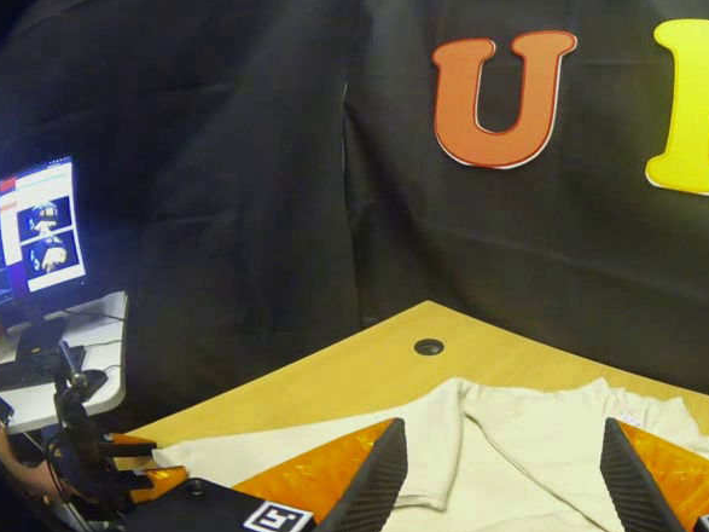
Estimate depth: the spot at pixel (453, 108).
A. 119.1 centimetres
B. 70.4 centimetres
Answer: B
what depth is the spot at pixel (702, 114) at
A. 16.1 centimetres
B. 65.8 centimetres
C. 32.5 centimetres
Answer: C
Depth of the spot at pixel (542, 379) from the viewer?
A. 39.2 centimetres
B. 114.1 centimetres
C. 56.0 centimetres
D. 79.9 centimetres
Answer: C
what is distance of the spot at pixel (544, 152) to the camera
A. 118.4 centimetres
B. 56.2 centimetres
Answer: B
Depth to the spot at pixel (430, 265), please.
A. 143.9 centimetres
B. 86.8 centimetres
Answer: B
